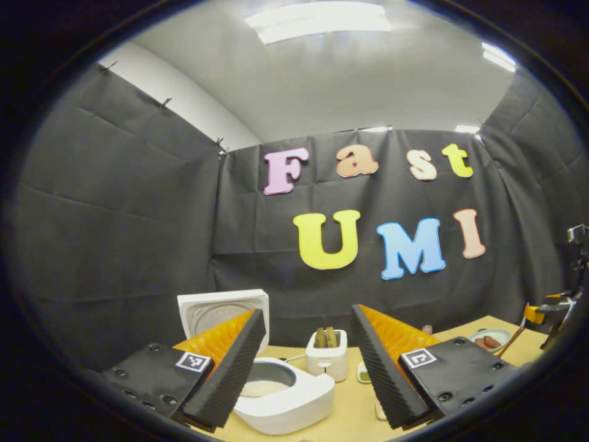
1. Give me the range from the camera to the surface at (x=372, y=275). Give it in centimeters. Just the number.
87.5
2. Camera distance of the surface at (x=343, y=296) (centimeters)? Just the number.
87.6
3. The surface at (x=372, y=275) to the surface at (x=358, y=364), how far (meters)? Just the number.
0.495
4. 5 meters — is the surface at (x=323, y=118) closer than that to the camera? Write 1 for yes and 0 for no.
1
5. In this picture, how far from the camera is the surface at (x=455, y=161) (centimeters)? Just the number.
89.6
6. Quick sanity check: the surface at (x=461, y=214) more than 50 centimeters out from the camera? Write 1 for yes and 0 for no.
1
